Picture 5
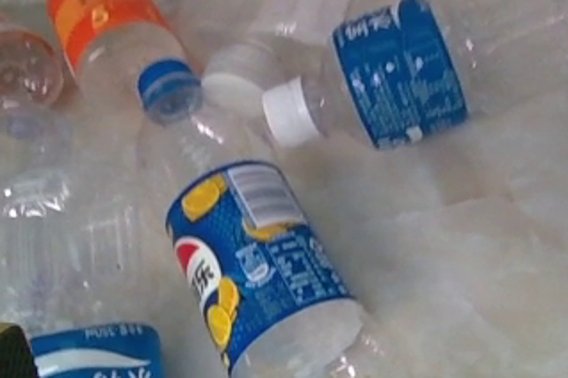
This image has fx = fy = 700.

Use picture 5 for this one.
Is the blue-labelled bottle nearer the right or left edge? right
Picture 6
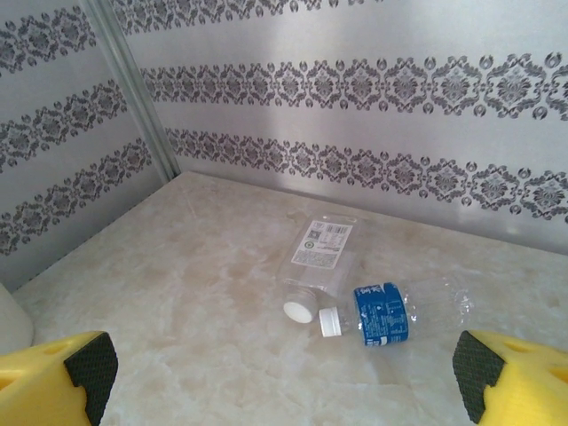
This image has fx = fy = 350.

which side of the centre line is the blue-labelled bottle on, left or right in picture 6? right
